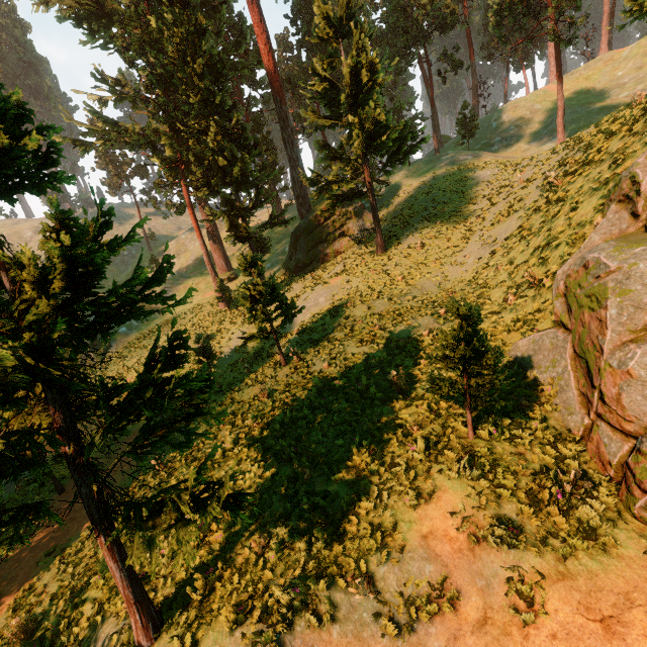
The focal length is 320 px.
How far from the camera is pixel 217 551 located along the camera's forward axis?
335 inches

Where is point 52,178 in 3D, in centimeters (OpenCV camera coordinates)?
(-414, -221, 494)

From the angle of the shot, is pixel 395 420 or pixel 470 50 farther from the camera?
pixel 470 50

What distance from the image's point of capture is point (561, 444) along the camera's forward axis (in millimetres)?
7758

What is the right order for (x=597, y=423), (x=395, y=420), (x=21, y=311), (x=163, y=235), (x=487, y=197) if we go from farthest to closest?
(x=163, y=235), (x=487, y=197), (x=395, y=420), (x=597, y=423), (x=21, y=311)

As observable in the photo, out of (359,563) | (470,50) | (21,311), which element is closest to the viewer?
(21,311)

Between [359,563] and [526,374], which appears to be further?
[526,374]

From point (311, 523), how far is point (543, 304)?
33.6 feet

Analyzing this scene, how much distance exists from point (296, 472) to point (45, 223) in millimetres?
8267

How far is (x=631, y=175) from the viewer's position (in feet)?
28.4

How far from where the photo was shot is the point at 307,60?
51594 mm

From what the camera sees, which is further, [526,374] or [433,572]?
[526,374]

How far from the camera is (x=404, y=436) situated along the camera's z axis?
893cm

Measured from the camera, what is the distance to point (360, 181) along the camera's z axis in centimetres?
2286

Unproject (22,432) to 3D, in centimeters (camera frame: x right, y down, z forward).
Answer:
(-489, 177, 526)

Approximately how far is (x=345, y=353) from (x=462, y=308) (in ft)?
27.0

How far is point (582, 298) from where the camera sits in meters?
8.11

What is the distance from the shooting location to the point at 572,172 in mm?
14211

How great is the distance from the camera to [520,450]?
7.75 metres

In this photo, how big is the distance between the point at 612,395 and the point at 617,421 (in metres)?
0.52

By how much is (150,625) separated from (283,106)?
117 feet

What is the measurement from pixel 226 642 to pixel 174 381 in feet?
18.7

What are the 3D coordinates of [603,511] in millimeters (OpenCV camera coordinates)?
(5613, 3766, 6496)
